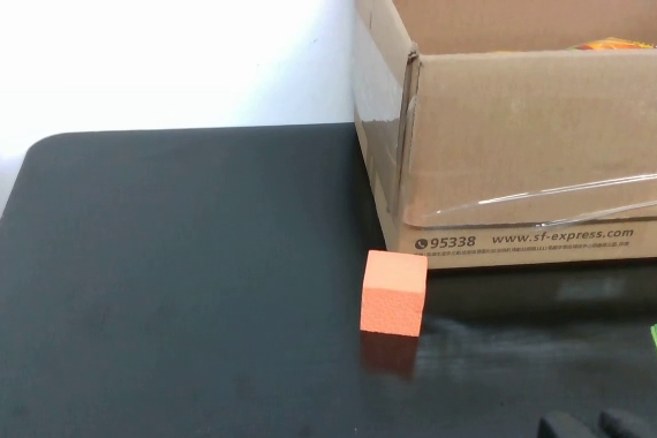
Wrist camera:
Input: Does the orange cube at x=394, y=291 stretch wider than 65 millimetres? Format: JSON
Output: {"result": false}
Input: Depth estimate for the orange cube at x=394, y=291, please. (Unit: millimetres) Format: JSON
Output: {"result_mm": 414}
